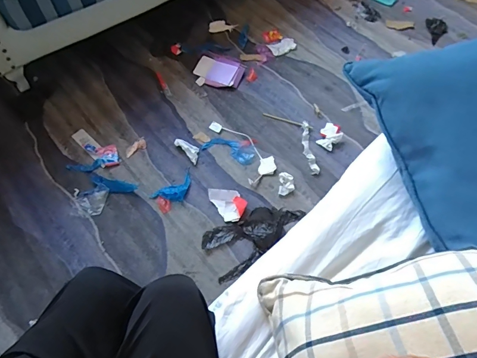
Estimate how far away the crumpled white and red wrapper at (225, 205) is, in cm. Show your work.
Edges: (210, 201), (246, 201)
True span ≈ 12.0 cm
Apparent span = 246 - 210 = 36 px
Focal length ≈ 350 px
Depth = focal length * true span / apparent span = 350 * 12.0 / 36 = 116.7 cm
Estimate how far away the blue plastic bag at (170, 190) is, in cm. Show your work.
Edges: (150, 198), (189, 171)
True span ≈ 15.8 cm
Apparent span = sqrt((189 - 150)^2 + (198 - 171)^2) = 47 px
Depth = focal length * true span / apparent span = 350 * 15.8 / 47 = 117.7 cm
